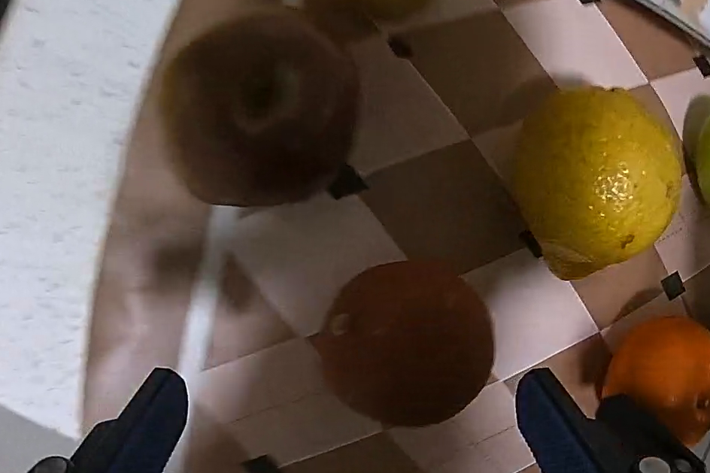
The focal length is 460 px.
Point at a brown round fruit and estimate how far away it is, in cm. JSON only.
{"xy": [406, 342], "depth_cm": 12.7}
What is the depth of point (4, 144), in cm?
15.7
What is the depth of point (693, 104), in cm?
18.1
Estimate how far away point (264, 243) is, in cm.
16.8
